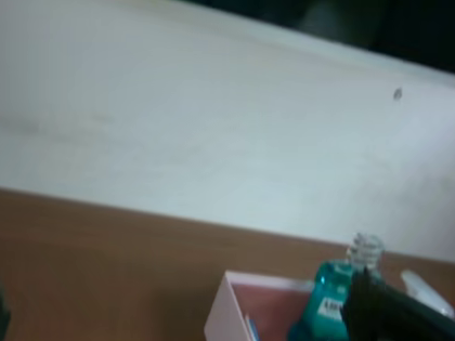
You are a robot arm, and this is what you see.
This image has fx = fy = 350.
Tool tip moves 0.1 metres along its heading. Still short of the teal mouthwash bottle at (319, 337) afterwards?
yes
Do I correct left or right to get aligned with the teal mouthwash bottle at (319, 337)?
right
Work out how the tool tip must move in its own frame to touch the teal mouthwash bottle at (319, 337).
right by 0.172 metres, down by 0.302 metres, forward by 0.223 metres
